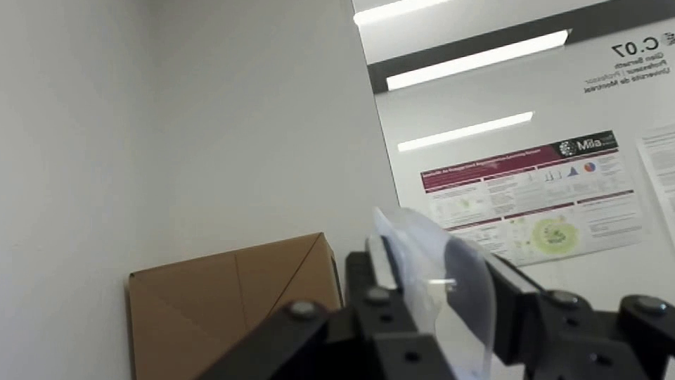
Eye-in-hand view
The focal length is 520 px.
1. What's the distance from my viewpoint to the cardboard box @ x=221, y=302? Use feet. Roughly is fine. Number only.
4
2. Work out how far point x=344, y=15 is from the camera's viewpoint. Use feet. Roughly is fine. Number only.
5
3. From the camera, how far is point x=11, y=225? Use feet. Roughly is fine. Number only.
3
